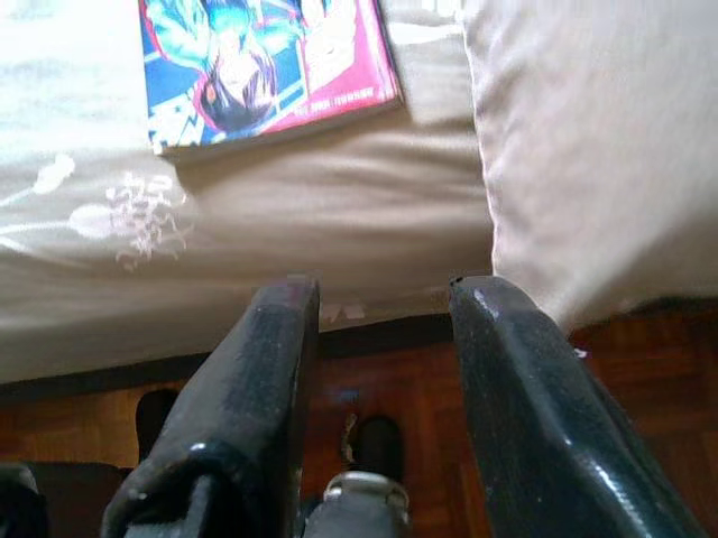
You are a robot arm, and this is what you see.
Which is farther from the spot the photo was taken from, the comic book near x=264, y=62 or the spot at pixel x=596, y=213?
The comic book near x=264, y=62
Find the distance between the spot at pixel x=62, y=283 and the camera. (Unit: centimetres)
Approx. 31.2 cm
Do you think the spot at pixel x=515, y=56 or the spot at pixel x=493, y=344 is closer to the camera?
The spot at pixel x=493, y=344
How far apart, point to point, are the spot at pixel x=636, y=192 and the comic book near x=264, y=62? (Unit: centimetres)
Approx. 23.1 cm
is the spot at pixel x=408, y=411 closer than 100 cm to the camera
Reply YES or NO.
YES
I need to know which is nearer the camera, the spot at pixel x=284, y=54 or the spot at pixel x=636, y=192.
The spot at pixel x=636, y=192
